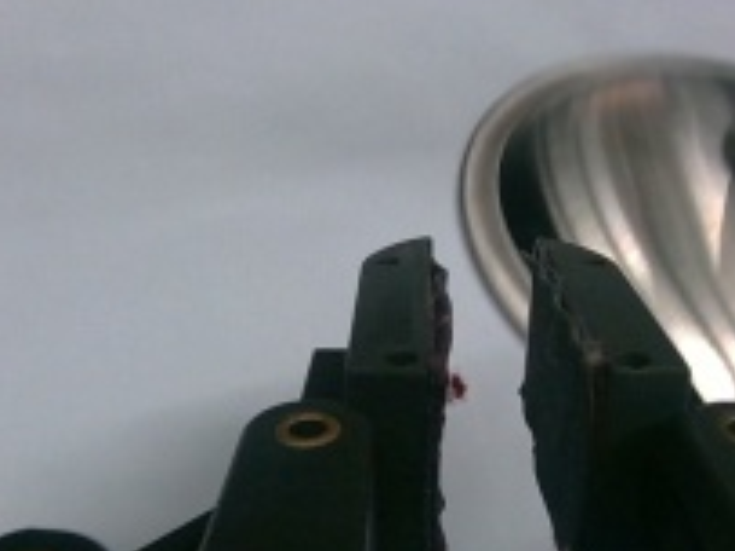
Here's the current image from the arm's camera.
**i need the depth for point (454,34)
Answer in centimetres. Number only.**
24.4

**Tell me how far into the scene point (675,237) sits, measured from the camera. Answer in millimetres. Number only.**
183

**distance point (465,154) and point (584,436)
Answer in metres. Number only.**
0.135

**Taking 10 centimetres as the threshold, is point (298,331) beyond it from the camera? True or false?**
true

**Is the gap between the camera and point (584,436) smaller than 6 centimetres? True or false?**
false

